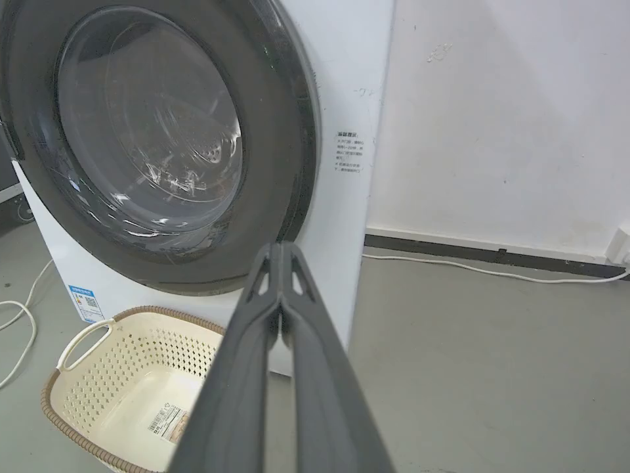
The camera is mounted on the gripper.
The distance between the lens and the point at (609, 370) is 69.8 centimeters.
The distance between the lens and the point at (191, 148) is 45.4 centimeters.
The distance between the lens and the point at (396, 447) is 55.0 centimeters.
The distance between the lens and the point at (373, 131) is 35.5 centimeters.
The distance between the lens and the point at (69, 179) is 45.4 centimeters.
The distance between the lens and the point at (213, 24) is 31.4 centimeters.
